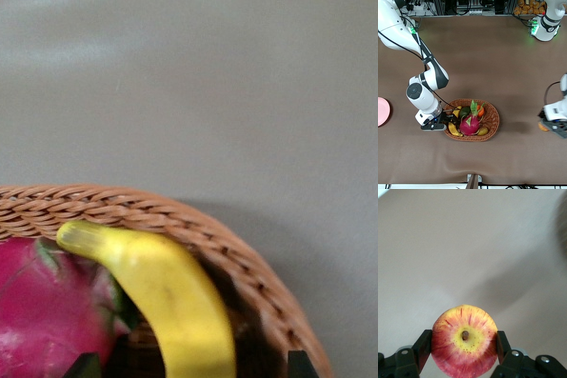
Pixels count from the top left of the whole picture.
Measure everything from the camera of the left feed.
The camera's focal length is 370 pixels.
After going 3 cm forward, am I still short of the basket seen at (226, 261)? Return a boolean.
False
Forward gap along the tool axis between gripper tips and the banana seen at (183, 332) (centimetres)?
Close to 1.3 cm.
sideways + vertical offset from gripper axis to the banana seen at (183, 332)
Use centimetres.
0.6 cm left and 0.9 cm up, then it's aligned.
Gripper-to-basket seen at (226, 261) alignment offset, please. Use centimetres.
Move the gripper 1.5 cm right and 4.3 cm up.
